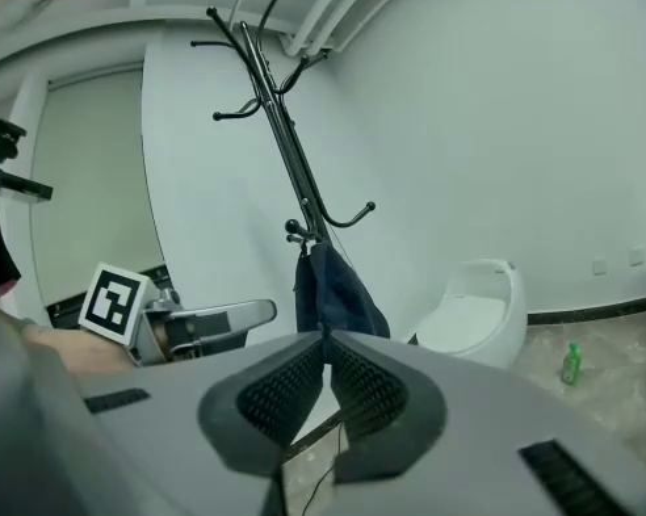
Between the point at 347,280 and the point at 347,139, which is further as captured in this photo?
the point at 347,139

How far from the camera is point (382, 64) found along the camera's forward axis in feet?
3.540

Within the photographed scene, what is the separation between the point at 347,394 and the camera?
0.298 feet

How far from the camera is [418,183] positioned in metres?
1.313

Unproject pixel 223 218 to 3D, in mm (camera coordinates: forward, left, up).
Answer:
(845, 459, 176)

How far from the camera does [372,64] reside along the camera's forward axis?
3.723ft

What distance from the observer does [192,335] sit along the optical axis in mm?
178

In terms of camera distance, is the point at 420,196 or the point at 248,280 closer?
the point at 248,280

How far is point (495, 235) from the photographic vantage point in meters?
1.024

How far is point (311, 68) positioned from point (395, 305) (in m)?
2.058

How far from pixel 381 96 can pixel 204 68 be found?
50.83 inches

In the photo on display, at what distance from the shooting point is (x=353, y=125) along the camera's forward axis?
1410 mm

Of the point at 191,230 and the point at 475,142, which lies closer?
the point at 191,230

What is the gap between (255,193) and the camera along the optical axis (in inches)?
36.77

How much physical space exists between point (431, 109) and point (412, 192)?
609 mm

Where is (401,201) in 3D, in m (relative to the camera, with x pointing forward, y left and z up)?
(1.484, -0.630, 0.446)

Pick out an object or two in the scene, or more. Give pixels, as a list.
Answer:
- bag [331, 289]

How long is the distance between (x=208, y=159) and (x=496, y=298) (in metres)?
1.597
